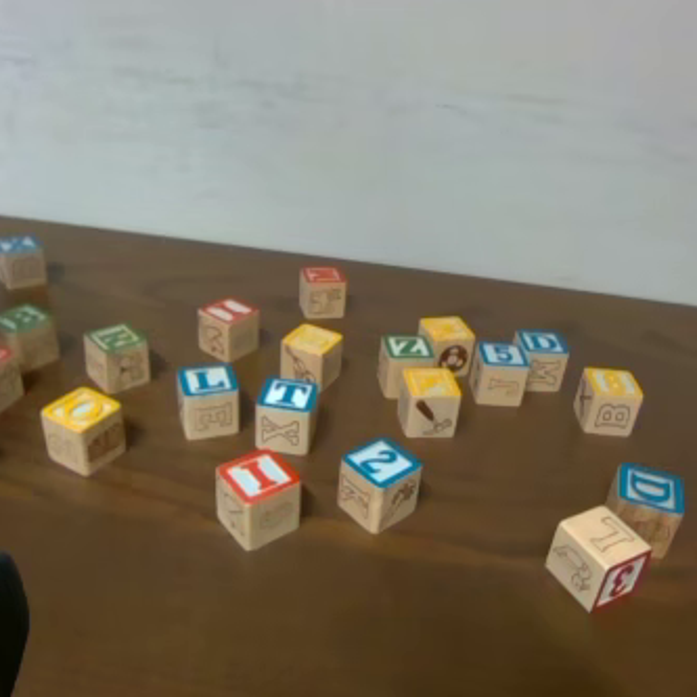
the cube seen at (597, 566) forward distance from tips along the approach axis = 16.0 centimeters
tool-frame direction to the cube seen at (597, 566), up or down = down
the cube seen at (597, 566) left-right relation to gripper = right
